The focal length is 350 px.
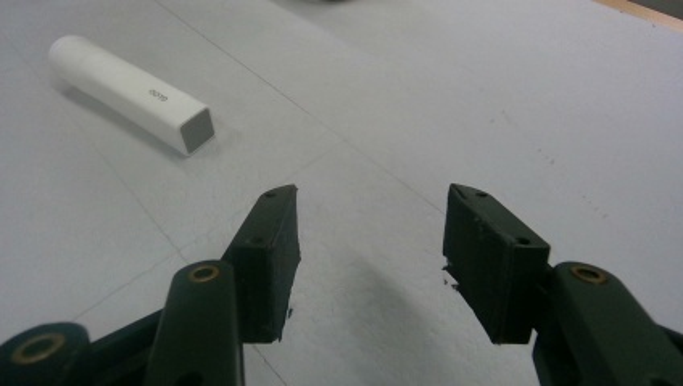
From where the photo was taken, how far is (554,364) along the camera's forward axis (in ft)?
0.208

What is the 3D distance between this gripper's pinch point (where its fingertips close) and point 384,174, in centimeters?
5.8

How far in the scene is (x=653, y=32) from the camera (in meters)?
0.282

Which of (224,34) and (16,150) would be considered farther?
(224,34)

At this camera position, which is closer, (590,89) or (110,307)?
(110,307)

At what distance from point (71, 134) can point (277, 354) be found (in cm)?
14.4

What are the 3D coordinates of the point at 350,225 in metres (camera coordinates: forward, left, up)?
(0.148, -0.004, -0.014)

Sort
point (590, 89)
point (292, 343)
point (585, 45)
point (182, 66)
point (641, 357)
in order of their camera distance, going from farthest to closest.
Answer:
point (585, 45) > point (590, 89) > point (182, 66) > point (292, 343) > point (641, 357)

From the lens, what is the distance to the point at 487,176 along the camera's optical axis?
0.566 feet

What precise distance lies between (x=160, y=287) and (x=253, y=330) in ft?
0.230

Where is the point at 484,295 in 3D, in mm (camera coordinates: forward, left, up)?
(79, -32, -23)

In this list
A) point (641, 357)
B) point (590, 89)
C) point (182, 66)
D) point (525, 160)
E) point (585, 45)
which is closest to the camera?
point (641, 357)

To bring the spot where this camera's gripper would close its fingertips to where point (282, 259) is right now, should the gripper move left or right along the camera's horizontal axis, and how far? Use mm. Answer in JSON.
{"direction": "left", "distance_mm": 22}

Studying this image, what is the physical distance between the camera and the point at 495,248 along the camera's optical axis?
2.90 inches

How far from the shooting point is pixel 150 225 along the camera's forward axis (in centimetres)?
14.0

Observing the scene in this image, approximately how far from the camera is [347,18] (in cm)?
25.6

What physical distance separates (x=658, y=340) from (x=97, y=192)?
18.0 cm

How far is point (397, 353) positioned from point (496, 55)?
0.701ft

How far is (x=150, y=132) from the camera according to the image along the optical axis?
163mm

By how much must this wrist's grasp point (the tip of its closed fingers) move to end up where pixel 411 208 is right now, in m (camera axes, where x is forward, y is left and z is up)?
(0.044, -0.023, -0.001)

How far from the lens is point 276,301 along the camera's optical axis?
74 mm

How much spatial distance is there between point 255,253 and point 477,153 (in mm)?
145

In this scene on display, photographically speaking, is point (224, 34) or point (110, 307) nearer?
point (110, 307)

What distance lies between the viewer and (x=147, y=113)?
0.506ft

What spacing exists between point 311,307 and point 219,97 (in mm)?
127

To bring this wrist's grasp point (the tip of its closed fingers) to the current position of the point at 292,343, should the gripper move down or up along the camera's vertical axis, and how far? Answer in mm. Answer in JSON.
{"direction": "down", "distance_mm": 45}

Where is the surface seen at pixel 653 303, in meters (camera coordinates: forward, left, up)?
(0.138, -0.124, -0.044)
